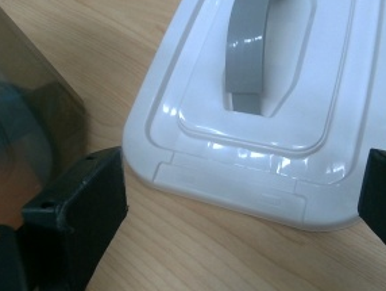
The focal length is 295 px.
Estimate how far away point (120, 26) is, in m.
0.268
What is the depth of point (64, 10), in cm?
29.9
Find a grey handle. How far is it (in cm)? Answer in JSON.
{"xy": [249, 49], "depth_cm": 17.3}
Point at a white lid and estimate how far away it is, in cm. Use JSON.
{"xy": [278, 110], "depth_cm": 18.6}
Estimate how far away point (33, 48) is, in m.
0.182
